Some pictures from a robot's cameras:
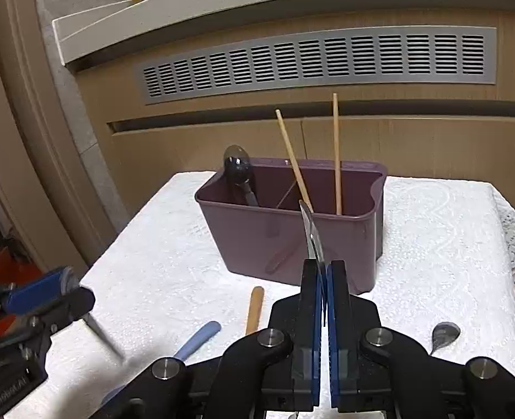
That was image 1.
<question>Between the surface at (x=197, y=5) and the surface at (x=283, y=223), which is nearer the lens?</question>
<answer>The surface at (x=283, y=223).</answer>
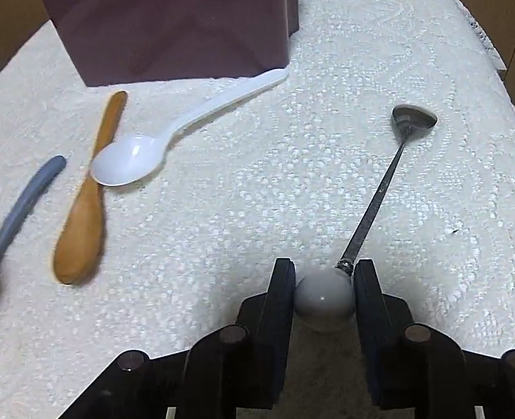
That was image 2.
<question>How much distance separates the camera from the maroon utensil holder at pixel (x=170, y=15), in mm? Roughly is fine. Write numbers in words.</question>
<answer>One hundred seventy-nine millimetres.</answer>
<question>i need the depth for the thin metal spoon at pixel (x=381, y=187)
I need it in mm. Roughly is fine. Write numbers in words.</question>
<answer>One hundred forty-nine millimetres.</answer>
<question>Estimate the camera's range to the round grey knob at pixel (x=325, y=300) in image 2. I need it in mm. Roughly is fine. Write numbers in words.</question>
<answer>One hundred fourteen millimetres.</answer>
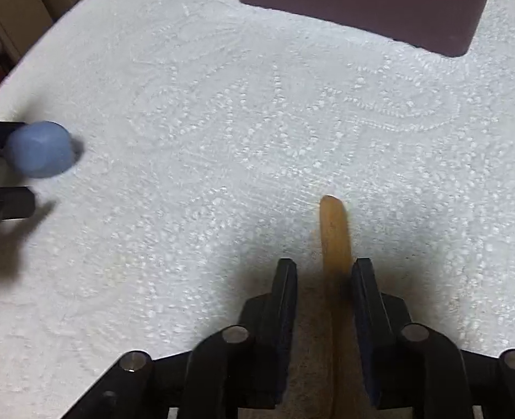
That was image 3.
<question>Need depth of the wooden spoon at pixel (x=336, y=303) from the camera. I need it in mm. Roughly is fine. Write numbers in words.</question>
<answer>One hundred twenty-seven millimetres.</answer>
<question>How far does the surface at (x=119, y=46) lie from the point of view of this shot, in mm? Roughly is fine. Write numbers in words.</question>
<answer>Two hundred thirty-four millimetres.</answer>
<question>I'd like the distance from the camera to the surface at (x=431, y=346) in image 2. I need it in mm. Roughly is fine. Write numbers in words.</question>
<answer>Sixty-nine millimetres.</answer>
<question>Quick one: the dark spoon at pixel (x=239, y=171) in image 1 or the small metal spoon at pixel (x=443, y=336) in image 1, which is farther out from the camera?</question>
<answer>The dark spoon.</answer>
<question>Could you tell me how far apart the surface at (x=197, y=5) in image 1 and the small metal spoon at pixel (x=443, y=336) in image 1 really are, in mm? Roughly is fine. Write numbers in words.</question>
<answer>Five hundred eighteen millimetres.</answer>
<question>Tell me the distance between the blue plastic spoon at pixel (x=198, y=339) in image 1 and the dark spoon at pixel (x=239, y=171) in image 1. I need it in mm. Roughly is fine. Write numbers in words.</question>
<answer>One hundred ninety-one millimetres.</answer>
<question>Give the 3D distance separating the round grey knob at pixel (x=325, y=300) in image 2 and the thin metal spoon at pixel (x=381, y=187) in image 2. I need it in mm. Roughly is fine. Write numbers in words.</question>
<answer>Sixty-four millimetres.</answer>
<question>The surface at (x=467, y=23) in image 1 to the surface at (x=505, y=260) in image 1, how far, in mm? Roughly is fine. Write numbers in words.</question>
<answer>Three hundred millimetres.</answer>
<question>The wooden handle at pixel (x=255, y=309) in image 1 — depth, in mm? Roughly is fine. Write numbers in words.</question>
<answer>Three hundred forty-nine millimetres.</answer>
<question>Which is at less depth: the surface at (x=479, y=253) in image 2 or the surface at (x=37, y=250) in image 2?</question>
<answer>The surface at (x=479, y=253) in image 2.</answer>
